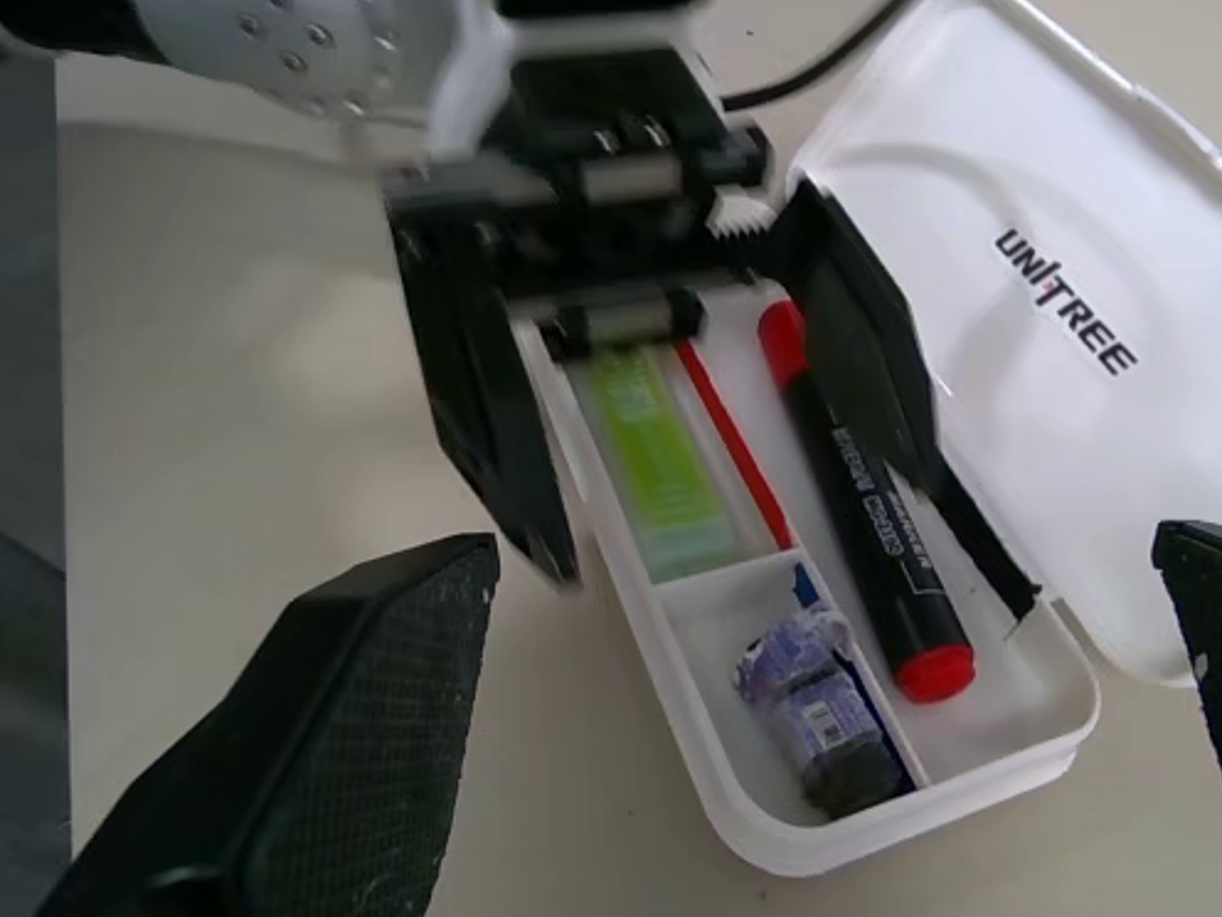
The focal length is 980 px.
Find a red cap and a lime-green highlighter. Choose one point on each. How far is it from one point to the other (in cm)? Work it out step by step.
Red cap: pixel (939, 674), depth ~ 18.7 cm
Lime-green highlighter: pixel (676, 509), depth ~ 19.6 cm
Difference in the image plane ~ 6.0 cm
Depth difference = 19.6 - 18.7 = 0.9 cm
Distance = sqrt(difference in the image plane**2 + depth difference**2) = sqrt(6.0**2 + 0.9**2) = 6.1 cm
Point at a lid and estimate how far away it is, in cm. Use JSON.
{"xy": [1151, 353], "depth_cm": 18.7}
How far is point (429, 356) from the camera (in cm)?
16.0
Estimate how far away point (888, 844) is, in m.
0.17
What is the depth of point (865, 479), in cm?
20.5
